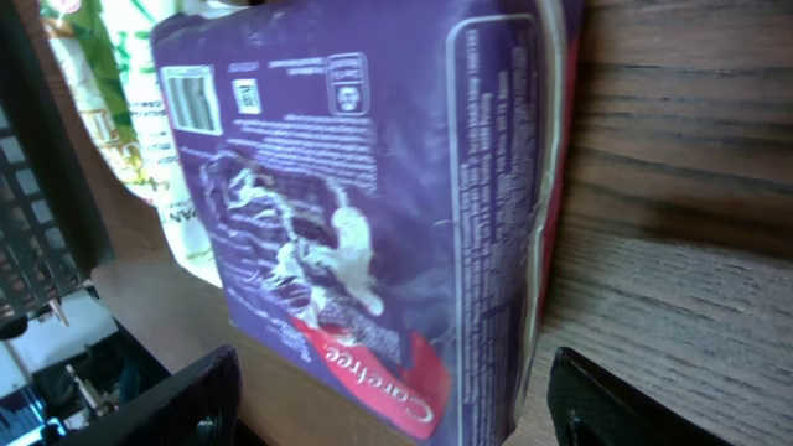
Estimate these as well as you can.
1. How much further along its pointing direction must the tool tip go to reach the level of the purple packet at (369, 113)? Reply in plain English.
Something like 0.7 cm.
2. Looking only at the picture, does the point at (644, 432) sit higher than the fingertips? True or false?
False.
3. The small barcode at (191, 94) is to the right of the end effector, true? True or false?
false
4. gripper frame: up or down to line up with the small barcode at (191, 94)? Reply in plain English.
It's up.
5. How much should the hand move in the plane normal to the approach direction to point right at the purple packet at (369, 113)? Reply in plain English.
Move 0.4 cm left and 5.8 cm up.
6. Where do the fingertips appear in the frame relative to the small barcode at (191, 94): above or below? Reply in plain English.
In the frame, the fingertips are below the small barcode at (191, 94).
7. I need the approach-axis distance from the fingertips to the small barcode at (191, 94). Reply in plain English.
I'd say 4.8 cm.
